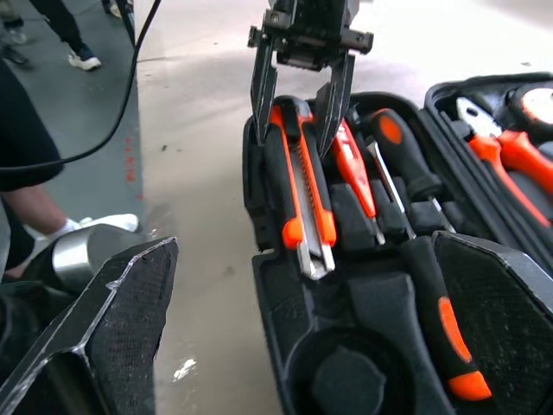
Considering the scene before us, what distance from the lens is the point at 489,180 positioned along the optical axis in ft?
0.690

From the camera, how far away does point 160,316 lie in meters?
0.085

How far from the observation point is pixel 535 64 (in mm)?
319

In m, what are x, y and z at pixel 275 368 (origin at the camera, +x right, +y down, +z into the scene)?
(0.001, 0.072, 0.152)

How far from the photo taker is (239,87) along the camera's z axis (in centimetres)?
33.9

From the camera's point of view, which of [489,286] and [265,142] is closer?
[489,286]

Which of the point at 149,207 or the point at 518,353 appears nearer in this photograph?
the point at 518,353

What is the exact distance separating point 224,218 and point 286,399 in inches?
5.02

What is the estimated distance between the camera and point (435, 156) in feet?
0.771

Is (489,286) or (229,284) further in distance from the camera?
(229,284)

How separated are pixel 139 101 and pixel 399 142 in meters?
0.256

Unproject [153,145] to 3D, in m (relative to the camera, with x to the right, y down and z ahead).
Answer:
(-0.105, -0.054, 0.299)

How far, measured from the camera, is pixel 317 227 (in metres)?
0.194

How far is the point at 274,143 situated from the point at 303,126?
28mm

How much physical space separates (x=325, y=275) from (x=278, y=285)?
2.7 centimetres

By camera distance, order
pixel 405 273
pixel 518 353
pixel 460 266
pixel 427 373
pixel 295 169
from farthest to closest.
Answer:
pixel 295 169 → pixel 405 273 → pixel 427 373 → pixel 460 266 → pixel 518 353

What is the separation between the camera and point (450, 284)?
90 mm

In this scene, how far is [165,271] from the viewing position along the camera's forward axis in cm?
9.0

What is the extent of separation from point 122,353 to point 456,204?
0.207 metres

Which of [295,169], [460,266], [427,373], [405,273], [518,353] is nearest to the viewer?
[518,353]

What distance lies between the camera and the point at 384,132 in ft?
0.816

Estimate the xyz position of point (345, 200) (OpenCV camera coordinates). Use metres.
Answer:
(0.046, -0.005, 0.216)

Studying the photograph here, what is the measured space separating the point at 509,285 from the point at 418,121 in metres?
0.211
